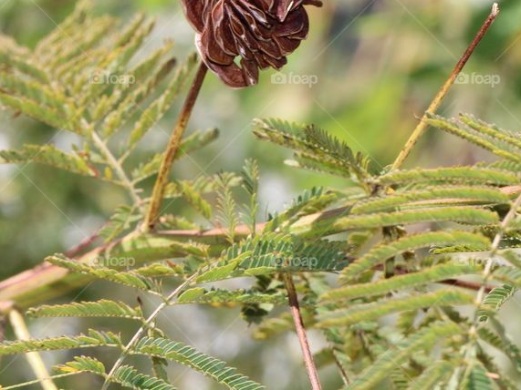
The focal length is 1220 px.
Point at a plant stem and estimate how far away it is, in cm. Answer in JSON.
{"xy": [173, 149], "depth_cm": 20.0}
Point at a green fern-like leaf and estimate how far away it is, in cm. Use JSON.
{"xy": [44, 345], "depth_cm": 18.2}
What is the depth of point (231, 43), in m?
0.19
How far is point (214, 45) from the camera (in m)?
0.19
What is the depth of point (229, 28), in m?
0.19
